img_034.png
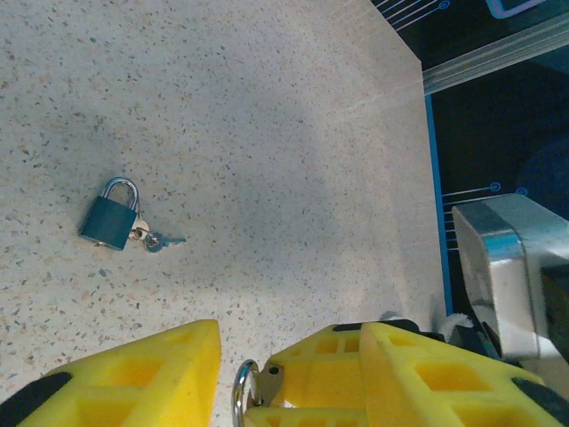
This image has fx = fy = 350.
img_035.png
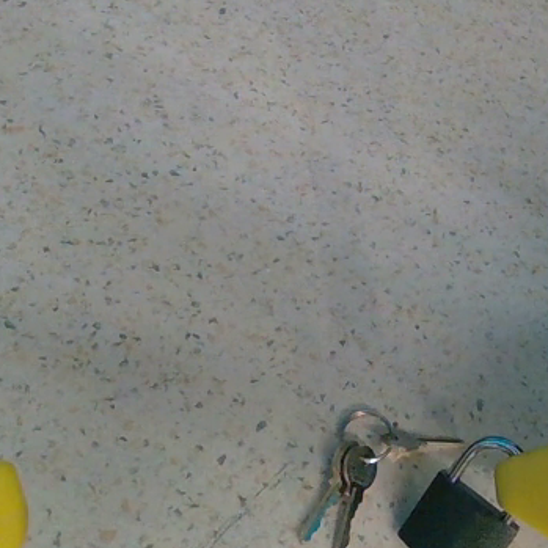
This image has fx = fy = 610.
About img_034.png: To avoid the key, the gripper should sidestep right.
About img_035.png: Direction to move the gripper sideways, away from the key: left.
